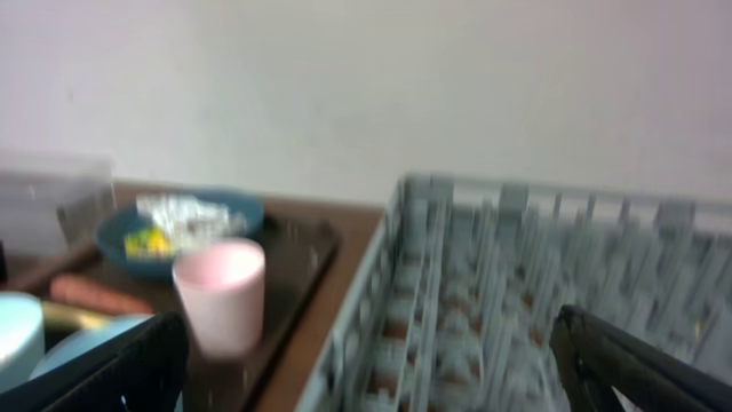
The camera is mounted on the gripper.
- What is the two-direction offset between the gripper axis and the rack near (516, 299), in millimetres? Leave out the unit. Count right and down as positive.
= [159, 179]
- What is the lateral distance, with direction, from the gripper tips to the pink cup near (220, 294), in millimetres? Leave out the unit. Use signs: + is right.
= -113
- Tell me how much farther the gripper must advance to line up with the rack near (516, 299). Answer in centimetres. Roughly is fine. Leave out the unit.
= 24
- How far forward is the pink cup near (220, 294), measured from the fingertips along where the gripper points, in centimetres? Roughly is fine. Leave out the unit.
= 16
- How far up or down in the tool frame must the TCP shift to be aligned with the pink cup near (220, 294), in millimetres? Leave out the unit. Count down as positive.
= 115
